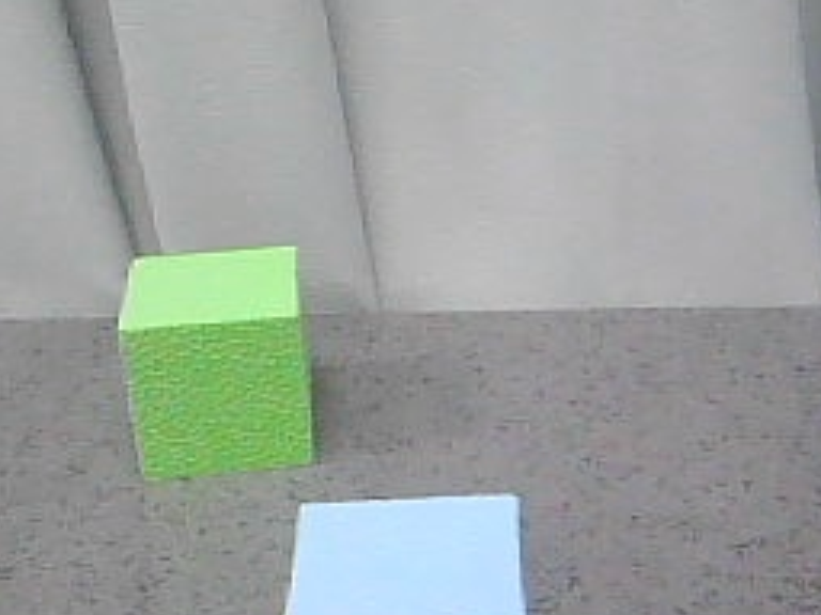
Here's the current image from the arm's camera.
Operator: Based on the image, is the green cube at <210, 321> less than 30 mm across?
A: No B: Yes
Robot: A
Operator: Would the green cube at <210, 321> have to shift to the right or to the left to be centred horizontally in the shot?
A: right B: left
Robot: A
